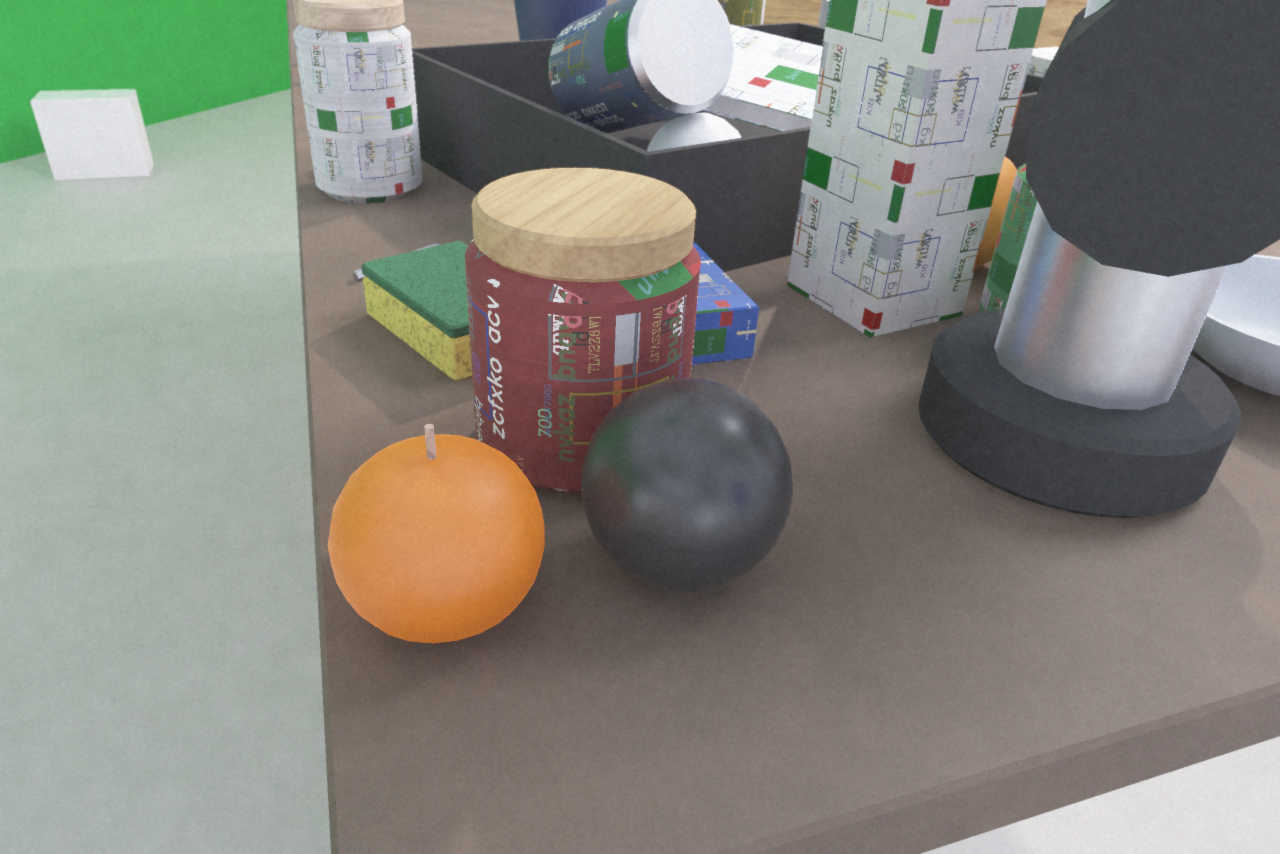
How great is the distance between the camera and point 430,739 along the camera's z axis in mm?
235

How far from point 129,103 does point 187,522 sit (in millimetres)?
1810

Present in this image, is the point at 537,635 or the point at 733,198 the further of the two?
the point at 733,198

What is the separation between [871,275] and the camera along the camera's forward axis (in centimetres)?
43.9

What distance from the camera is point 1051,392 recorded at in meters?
0.337

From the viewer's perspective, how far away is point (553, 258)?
0.277m

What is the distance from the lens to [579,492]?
1.071ft

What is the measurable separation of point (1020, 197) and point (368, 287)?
1.045 ft

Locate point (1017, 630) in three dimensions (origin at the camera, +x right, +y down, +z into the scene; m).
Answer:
(0.119, 0.064, 0.280)

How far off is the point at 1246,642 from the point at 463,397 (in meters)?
0.298

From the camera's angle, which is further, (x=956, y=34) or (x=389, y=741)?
(x=956, y=34)

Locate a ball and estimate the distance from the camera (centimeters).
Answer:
(686,484), 24.8 centimeters

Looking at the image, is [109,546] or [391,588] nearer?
[391,588]

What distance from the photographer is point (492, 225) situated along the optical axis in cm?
28.4

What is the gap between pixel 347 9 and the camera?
518 mm

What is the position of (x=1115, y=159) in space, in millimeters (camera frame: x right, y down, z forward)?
(149, -84, 278)

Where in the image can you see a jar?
(359,98)

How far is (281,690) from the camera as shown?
109.3cm

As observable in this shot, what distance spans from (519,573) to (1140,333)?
23.3 centimetres
